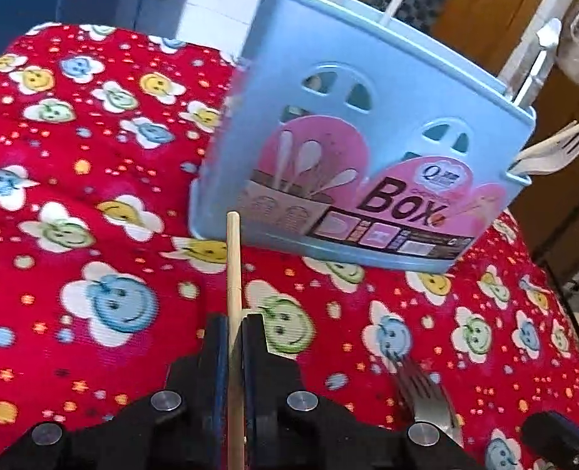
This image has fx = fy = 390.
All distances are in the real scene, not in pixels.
What is the Euclidean distance between the point at (357, 129) and the point at (308, 430)? Answer: 0.126 m
What is the Euclidean distance between the point at (440, 72) and the point at (464, 166)? Answer: 0.058 m
Depth of the point at (357, 129) from the viewer? Answer: 0.163 m
What depth would a depth sensor at the camera report for the point at (464, 166)? Answer: 0.185 m
what's the real distance the point at (405, 132) to the point at (456, 51) Answer: 1.332 m
What's the camera's distance to the point at (308, 430)? Answer: 0.076 m
Need depth of the point at (440, 72) from the camera. Answer: 0.145 m
The point at (456, 51) or the point at (394, 149): which one is farther away from the camera? Answer: The point at (456, 51)
